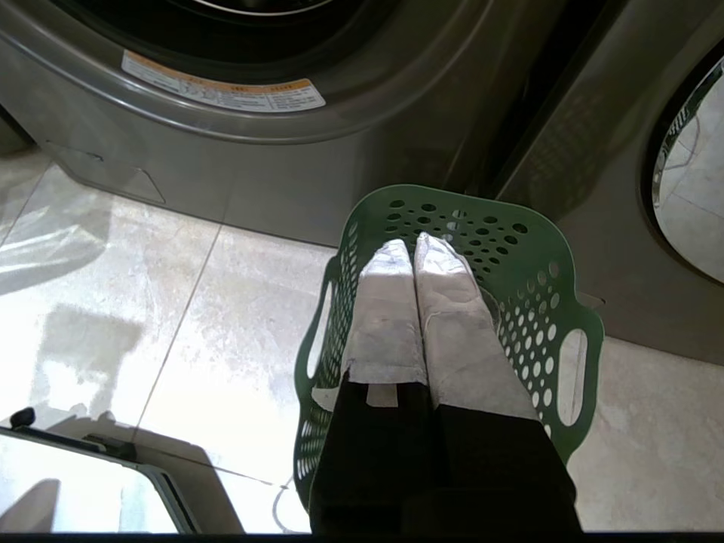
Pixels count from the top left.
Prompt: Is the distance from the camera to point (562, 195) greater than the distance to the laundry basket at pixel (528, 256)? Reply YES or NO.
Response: NO

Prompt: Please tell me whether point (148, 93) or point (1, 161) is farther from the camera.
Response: point (1, 161)

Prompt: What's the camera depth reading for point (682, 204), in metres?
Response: 0.475 m

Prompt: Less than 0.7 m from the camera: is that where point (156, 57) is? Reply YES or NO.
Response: YES

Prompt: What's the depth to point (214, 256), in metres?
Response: 0.878 m

